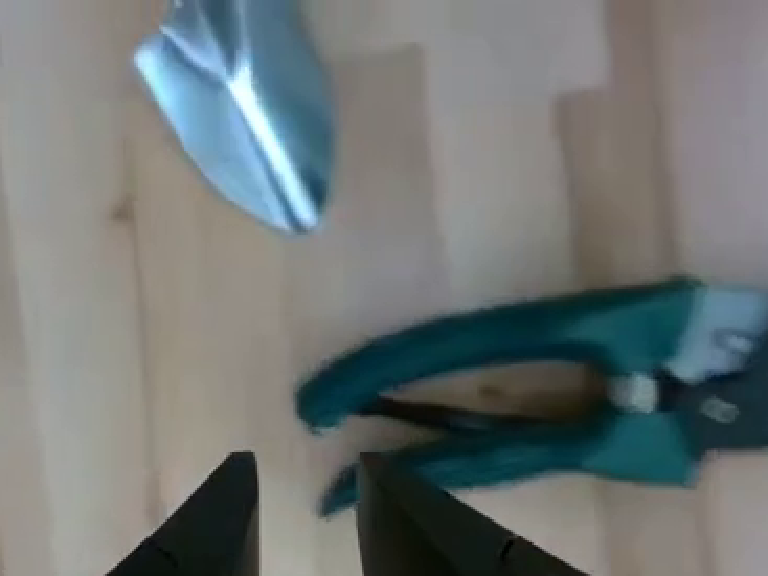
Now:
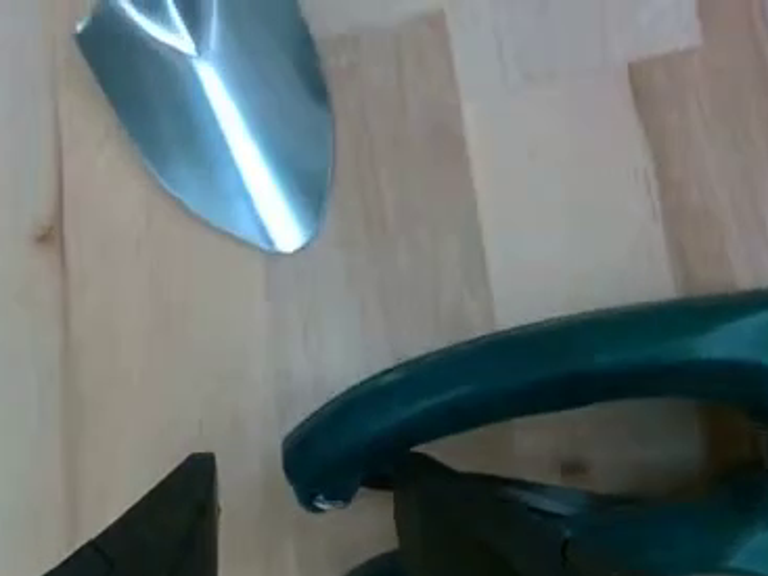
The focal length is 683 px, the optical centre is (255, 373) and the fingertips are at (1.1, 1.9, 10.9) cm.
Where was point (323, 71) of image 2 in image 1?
[329, 92]
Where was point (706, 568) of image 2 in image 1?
[567, 467]
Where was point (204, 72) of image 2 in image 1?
[238, 93]
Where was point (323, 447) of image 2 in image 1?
[320, 395]
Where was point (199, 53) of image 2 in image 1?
[234, 78]
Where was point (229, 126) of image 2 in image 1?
[258, 136]
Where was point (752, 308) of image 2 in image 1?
[596, 306]
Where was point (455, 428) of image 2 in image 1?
[407, 372]
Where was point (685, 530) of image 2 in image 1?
[555, 444]
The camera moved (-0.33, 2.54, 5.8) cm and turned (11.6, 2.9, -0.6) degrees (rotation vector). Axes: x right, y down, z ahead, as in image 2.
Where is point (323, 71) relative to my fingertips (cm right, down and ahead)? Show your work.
Match in image 1: (329, 92)
Lens distortion: small
Without the rotation = (329, 92) rotated by (-11.6, -2.9, 0.6) degrees = (293, 245)
Shift in y = 245 − 71 = 174 px
Pixels from centre = 245 − 373 = -128 px
Depth = (focal length × move down − pixels from centre × move ahead) / shift = (683 × 2.54 − (-128) × 5.8) / 174 = (1734.82 − (-742.4)) / 174 = 2477.22 / 174 = 14.2 cm
Right of the camera = (x − centre x) × depth / focal length = (323 − 255) × 14.2 / 683 = 1.4 cm
Down from the camera = (y − centre y) × depth / focal length = (71 − 373) × 14.2 / 683 = -6.3 cm
From the fingertips = (right, down, depth) − fingertips = (1.4, -6.3, 14.2) − (1.1, 1.9, 10.9) = (0.3, -8.2, 3.3) cm
Between the fingers? no
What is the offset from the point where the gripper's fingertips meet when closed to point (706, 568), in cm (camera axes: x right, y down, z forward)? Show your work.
Match in image 1: (567, 467)
Lens distortion: small
Without the rotation = (567, 467) rotated by (-11.6, -2.9, 0.6) degrees = (539, 613)
Shift in x = 539 − 706 = -167 px
Pixels from centre = 539 − 255 = 284 px
Depth = (focal length × move right − pixels from centre × move ahead) / shift = (683 × (-0.33) − 284 × 5.8) / (-167) = (-225.39 − 1647.2) / (-167) = -1872.59 / (-167) = 11.2 cm
Right of the camera ≈ 7.5 cm
Down from the camera ≈ 3.3 cm
From the fingertips = (right, down, depth) − fingertips = (7.5, 3.3, 11.2) − (1.1, 1.9, 10.9) = (6.4, 1.4, 0.3) cm
Between the fingers? no
